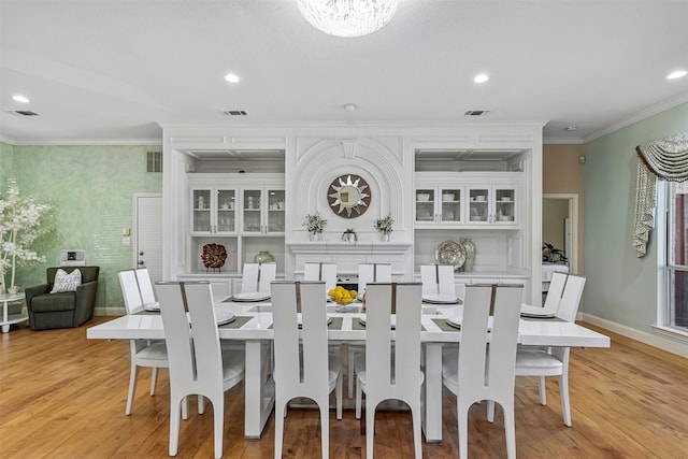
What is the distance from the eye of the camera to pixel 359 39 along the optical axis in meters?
2.79

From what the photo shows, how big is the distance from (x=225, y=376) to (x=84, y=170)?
5.20 meters

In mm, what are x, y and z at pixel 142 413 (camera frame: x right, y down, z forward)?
(-1430, 1304, 2693)

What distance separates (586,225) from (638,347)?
186 cm

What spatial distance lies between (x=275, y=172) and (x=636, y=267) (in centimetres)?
486

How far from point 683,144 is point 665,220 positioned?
2.80 ft

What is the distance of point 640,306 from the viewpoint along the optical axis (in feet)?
14.8

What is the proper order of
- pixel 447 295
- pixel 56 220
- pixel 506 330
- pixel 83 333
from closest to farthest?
pixel 506 330 < pixel 447 295 < pixel 83 333 < pixel 56 220

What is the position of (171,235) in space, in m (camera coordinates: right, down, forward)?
(-2.25, 0.08, 4.95)

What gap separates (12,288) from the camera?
17.1 ft

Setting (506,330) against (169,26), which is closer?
(506,330)

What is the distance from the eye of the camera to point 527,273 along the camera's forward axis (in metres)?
4.86

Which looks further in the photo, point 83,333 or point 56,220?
point 56,220

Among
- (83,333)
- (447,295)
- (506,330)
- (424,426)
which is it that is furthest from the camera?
(83,333)

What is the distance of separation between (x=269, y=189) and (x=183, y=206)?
3.92ft

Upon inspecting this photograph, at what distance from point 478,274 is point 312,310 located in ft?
11.6

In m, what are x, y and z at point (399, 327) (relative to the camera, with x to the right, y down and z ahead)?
(0.29, 0.51, 1.97)

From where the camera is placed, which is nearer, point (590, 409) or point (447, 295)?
point (590, 409)

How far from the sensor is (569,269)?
5.63 m

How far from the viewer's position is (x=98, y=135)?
18.4 ft

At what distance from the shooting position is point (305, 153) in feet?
16.2

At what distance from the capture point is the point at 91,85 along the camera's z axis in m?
3.69

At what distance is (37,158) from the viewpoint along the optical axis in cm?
585
